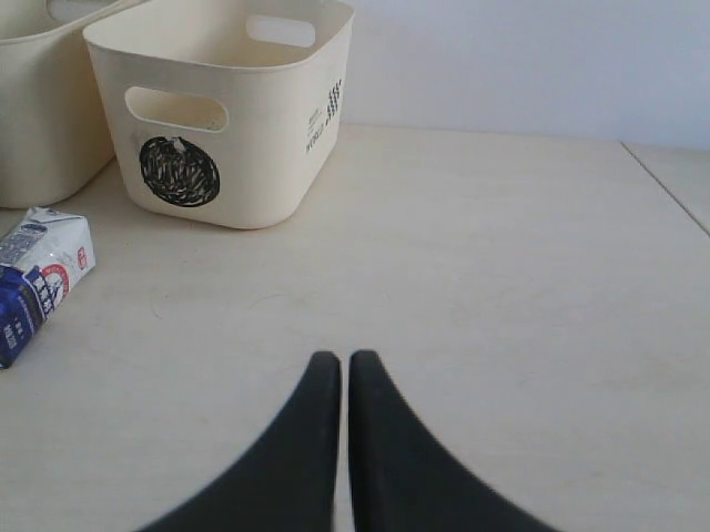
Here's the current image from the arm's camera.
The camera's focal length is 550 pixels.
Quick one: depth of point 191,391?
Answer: ~32.6cm
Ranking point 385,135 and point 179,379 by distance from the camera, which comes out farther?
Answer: Point 385,135
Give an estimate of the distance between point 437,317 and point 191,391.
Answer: ~17.4cm
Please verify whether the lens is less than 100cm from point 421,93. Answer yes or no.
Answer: Yes
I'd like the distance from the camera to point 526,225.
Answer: ~50.6cm
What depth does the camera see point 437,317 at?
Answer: ~39.4cm
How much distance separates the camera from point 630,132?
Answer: ~66.8cm
